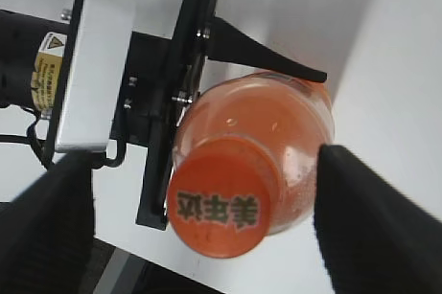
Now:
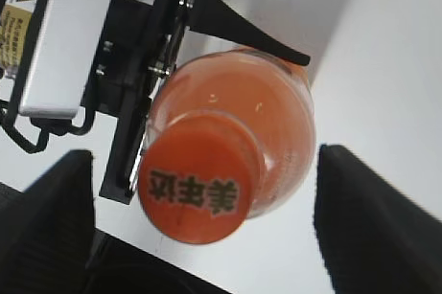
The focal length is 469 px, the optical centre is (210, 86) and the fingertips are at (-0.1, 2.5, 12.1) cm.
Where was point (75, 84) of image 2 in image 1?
[103, 120]
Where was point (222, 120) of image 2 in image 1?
[240, 141]
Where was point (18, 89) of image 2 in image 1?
[53, 129]
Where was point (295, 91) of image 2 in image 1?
[310, 109]
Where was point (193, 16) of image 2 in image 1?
[210, 46]
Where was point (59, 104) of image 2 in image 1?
[91, 139]
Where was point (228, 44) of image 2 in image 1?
[248, 69]
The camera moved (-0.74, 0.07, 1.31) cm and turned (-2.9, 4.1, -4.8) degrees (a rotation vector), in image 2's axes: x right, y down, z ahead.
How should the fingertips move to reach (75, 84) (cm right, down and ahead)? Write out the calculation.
Same point in image 1: (103, 120)
Lens distortion: small
With the camera's turn undone = (103, 120) rotated by (2.9, -4.1, 4.8) degrees = (66, 86)
Shift in x = 66 − 75 = -9 px, too small to triangulate
Estimated depth ≈ 18.3 cm
Right of the camera = (x − centre x) × depth / focal length = (75 − 210) × 18.3 / 469 = -5.3 cm
Down from the camera = (y − centre y) × depth / focal length = (84 − 86) × 18.3 / 469 = -0.1 cm
From the fingertips = (right, down, depth) − fingertips = (-5.3, -0.1, 18.3) − (-0.1, 2.5, 12.1) = (-5.2, -2.6, 6.2) cm
If I closed now, would that point be between the fingertips? no
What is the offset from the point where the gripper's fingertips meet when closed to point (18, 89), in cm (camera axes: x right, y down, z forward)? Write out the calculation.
Same point in image 1: (53, 129)
Lens distortion: small
With the camera's turn undone = (53, 129) rotated by (2.9, -4.1, 4.8) degrees = (13, 91)
Shift in x = 13 − 18 = -5 px, too small to triangulate
Estimated depth ≈ 18.2 cm
Right of the camera = (x − centre x) × depth / focal length = (18 − 210) × 18.2 / 469 = -7.5 cm
Down from the camera = (y − centre y) × depth / focal length = (89 − 86) × 18.2 / 469 = 0.1 cm
From the fingertips = (right, down, depth) − fingertips = (-7.5, 0.1, 18.2) − (-0.1, 2.5, 12.1) = (-7.4, -2.4, 6.1) cm
If I closed now, would that point be between the fingertips? no
